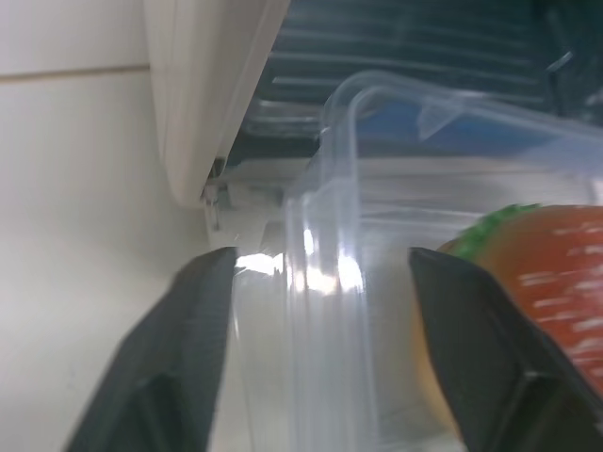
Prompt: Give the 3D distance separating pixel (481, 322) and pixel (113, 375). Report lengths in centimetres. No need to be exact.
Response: 7

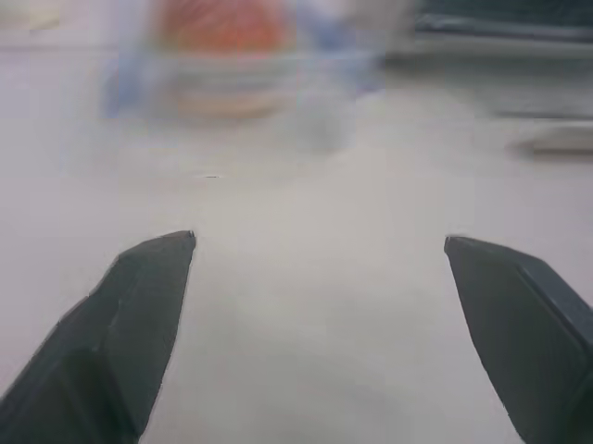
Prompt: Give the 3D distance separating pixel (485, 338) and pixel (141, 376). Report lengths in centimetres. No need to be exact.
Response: 7

